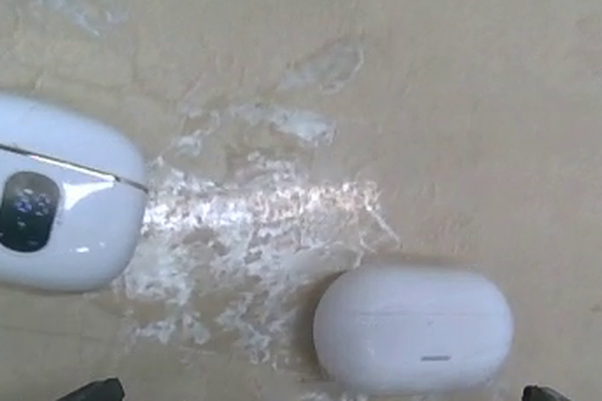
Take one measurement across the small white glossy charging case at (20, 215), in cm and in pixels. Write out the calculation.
Physical span ≈ 4.3 cm
Endpoints: (4, 280), (48, 105)
Apparent span = √((48 − 4)² + (280 − 105)²) = 180 px
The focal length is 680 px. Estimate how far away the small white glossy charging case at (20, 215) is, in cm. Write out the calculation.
Depth = focal length × physical span ÷ apparent span = 680 × 4.3 ÷ 180 = 16.2 cm
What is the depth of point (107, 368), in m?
0.189
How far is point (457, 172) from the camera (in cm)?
23.7
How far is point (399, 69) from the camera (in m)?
0.228
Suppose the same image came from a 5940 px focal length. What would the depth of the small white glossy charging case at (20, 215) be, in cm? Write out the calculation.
Depth = focal length × physical span ÷ apparent span = 5940 × 4.3 ÷ 180 = 141.9 cm
